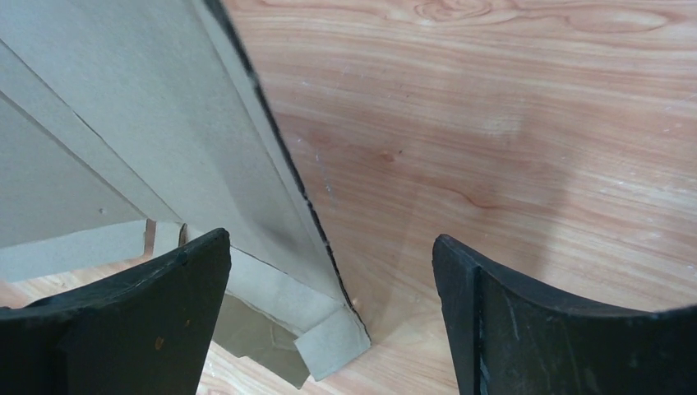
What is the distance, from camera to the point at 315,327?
0.685 ft

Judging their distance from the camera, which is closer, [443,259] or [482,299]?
[482,299]

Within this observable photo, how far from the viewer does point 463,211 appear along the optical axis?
19.6cm

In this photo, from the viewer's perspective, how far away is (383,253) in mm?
209

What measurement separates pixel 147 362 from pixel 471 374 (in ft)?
0.290

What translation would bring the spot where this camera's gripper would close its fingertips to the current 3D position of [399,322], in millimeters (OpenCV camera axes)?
(37, 54, 51)

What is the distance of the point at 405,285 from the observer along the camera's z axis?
0.663 ft

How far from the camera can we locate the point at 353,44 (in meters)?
0.237

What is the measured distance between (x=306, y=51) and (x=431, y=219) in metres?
0.147

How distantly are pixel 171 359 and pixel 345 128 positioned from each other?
0.166 meters

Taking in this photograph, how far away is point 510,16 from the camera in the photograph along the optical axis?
202 millimetres

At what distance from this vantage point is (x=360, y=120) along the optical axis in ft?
0.744

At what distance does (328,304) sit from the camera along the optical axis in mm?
214

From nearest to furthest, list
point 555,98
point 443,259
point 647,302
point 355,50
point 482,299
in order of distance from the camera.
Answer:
point 482,299 < point 443,259 < point 647,302 < point 555,98 < point 355,50

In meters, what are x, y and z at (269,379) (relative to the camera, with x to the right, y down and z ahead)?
(-0.048, 0.118, 0.224)

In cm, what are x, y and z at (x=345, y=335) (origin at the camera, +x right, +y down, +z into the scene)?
(0.0, 8.1, 20.4)

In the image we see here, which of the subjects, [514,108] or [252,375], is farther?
[252,375]

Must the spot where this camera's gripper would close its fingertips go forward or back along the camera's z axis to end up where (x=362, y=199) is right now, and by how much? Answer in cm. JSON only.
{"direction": "forward", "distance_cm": 7.0}

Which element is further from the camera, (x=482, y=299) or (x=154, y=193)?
(x=154, y=193)

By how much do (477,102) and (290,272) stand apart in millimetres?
151

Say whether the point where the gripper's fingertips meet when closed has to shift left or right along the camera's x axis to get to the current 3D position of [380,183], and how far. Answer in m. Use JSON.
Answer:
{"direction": "right", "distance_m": 0.027}

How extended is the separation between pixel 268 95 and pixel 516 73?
16.4 cm

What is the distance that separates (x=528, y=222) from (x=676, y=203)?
0.207 feet

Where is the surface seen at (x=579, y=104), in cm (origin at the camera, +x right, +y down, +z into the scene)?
(12.3, -4.7, 18.3)

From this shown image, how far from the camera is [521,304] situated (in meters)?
0.074

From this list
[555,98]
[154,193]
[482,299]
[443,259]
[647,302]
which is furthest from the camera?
[154,193]

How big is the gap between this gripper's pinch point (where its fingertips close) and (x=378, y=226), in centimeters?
6.9
